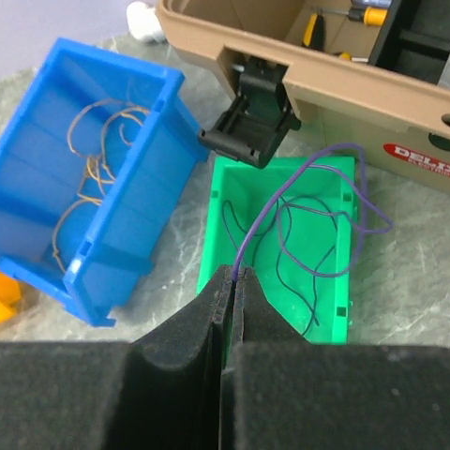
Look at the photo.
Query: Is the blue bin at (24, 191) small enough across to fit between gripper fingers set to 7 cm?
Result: no
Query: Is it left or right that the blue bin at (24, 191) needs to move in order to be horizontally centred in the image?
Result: right
